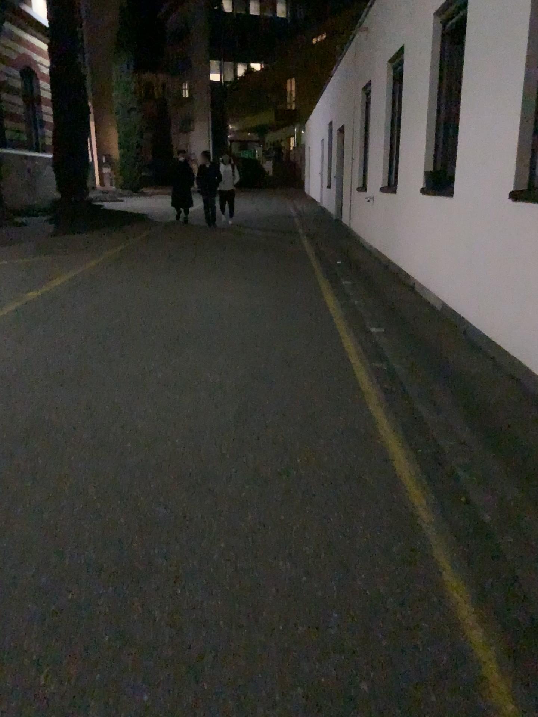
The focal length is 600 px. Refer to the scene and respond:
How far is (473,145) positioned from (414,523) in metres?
3.02

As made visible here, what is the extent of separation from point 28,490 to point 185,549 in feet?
2.87

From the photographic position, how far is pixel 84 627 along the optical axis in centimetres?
189

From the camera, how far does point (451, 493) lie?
106 inches

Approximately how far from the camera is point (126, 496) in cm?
264

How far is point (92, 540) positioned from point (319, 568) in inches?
34.7

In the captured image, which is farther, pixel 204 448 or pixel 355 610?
pixel 204 448

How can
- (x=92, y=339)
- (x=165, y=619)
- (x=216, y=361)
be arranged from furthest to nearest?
(x=92, y=339) > (x=216, y=361) > (x=165, y=619)

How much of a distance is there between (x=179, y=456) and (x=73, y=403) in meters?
1.00

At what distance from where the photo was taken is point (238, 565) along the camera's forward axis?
2197 millimetres

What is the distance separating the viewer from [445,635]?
188 cm

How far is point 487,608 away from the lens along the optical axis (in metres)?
2.01

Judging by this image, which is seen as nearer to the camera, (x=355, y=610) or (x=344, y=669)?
(x=344, y=669)

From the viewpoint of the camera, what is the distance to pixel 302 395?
12.6 feet

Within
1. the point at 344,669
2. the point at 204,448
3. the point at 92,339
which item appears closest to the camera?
the point at 344,669

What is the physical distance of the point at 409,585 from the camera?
2107 mm

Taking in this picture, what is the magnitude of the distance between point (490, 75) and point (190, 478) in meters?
3.33

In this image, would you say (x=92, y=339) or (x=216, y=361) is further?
(x=92, y=339)

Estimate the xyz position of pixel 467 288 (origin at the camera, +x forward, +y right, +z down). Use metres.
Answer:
(4.72, 1.58, -0.49)

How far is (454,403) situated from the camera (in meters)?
3.61

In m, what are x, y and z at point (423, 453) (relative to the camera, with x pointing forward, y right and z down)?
(3.07, 0.80, 0.53)

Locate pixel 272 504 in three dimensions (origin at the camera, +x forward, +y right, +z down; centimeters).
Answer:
(261, 2, 67)

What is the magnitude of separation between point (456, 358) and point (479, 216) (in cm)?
110
